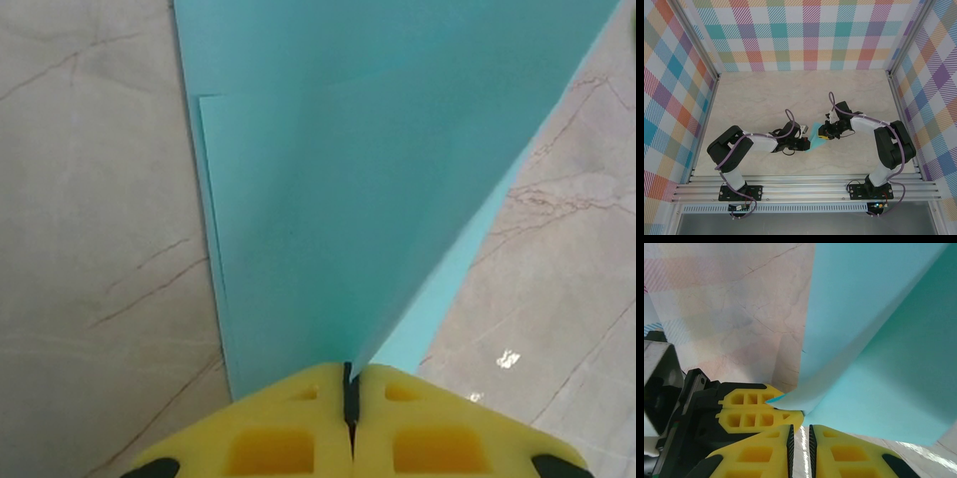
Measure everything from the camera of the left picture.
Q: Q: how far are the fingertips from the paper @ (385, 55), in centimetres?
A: About 6.5 cm straight-line.
